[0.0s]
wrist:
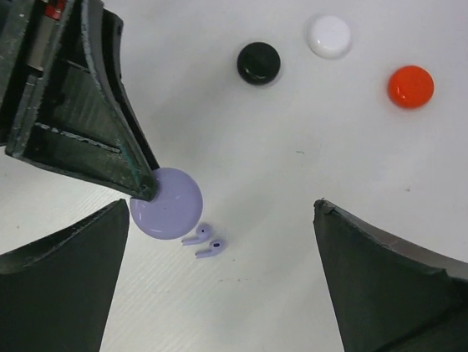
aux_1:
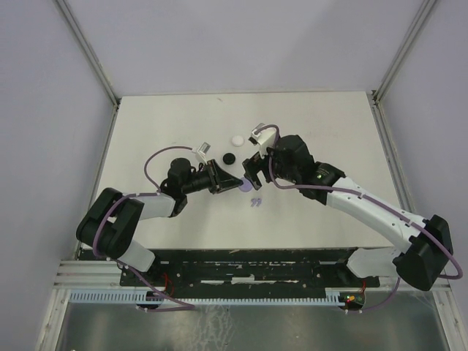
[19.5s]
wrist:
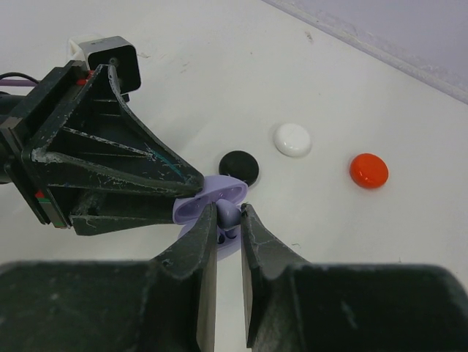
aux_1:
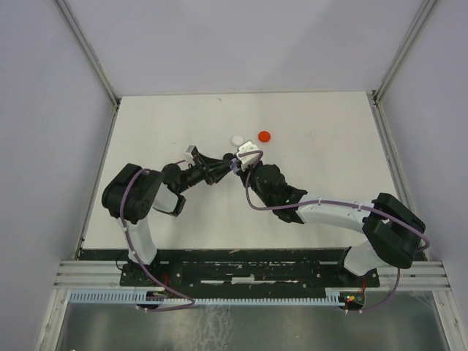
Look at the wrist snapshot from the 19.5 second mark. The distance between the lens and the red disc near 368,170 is 365 millimeters.
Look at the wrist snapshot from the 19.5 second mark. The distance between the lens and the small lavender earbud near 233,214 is 144 millimeters.
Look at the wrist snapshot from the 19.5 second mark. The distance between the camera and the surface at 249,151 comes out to 376 millimeters.
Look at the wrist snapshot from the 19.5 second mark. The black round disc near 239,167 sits 342 millimeters from the camera.
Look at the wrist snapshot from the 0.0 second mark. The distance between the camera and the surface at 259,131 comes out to 365 millimeters.
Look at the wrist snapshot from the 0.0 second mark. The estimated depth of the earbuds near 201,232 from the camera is 335 millimeters.
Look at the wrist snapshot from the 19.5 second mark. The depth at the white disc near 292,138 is 375 millimeters.
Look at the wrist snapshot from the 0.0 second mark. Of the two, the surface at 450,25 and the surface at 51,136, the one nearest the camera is the surface at 51,136.
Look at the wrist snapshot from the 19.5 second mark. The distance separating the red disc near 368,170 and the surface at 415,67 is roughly 261 millimeters.
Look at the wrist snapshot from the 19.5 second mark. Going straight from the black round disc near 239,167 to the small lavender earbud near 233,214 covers 200 millimeters.
